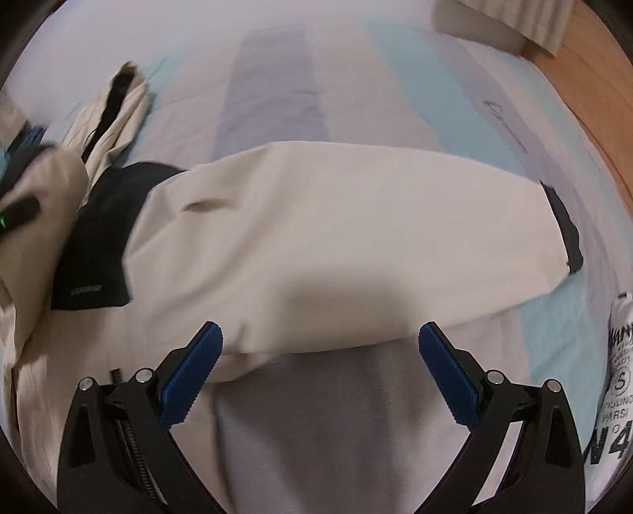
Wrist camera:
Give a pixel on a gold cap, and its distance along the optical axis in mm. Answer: Not in the image.
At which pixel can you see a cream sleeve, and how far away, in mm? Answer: column 336, row 245, 169 mm
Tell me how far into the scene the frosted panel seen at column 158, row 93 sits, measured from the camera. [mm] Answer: Frosted panel not visible.
